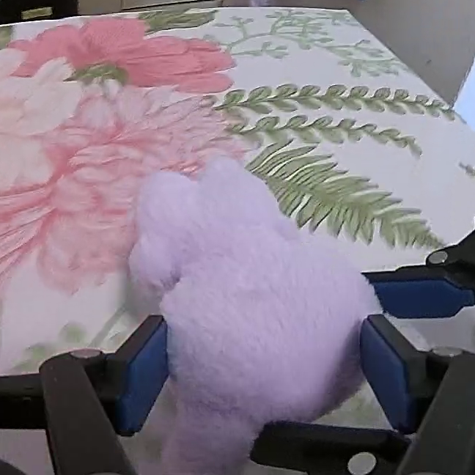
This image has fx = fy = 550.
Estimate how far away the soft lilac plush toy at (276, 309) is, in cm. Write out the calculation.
True span ≈ 6.1 cm
Opposite edges: (168, 327), (374, 294)
Span in the image = √((374 − 168)² + (327 − 294)²) = 209 px
Depth = focal length × true span / span in the image = 550 × 6.1 / 209 = 16.1 cm
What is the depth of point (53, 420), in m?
0.074
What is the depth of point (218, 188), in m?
0.190
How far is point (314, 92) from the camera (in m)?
0.401
